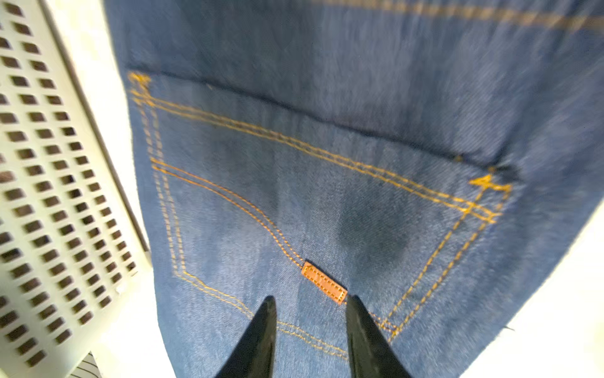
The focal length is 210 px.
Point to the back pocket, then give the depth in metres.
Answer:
326,203, 0.114 metres
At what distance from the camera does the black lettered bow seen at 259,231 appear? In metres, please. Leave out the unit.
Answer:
No black lettered bow in this image
